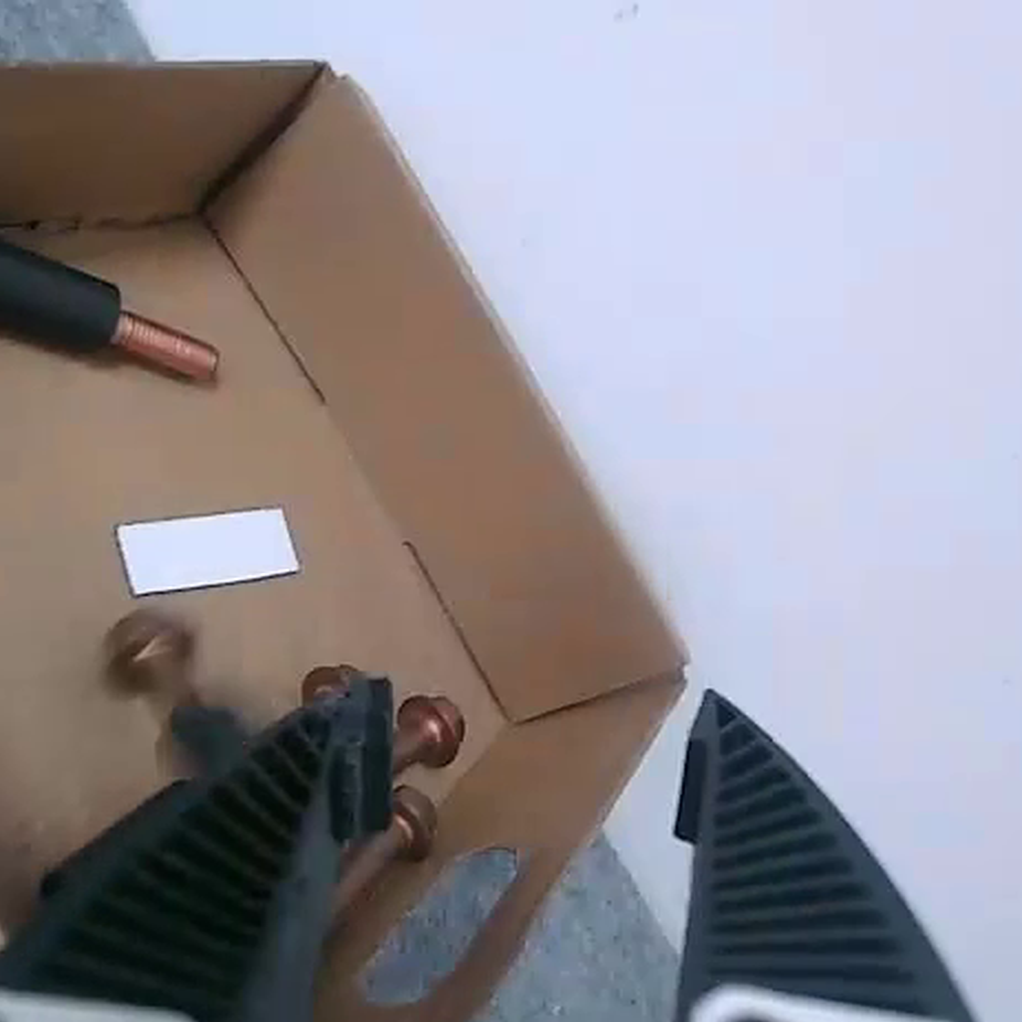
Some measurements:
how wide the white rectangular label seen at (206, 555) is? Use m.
0.019 meters
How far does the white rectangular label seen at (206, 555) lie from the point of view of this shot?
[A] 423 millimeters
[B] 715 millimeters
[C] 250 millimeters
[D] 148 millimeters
C
